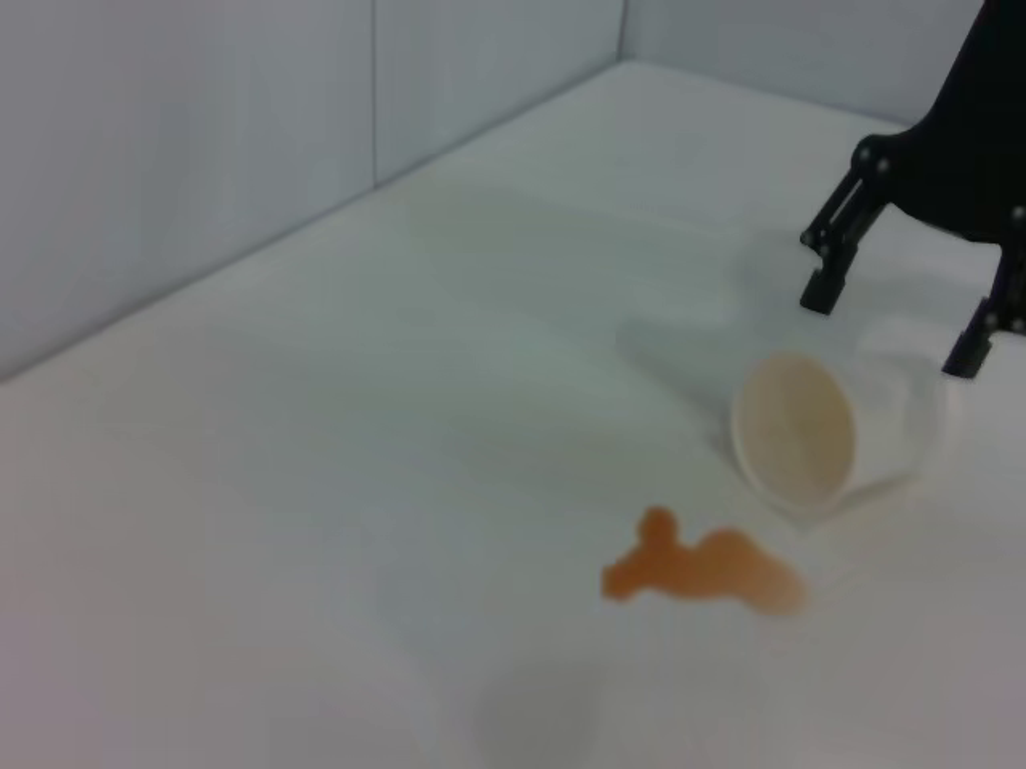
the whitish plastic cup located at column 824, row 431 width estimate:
62mm
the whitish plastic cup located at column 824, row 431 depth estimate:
442mm
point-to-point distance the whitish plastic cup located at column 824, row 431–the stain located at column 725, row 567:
82mm
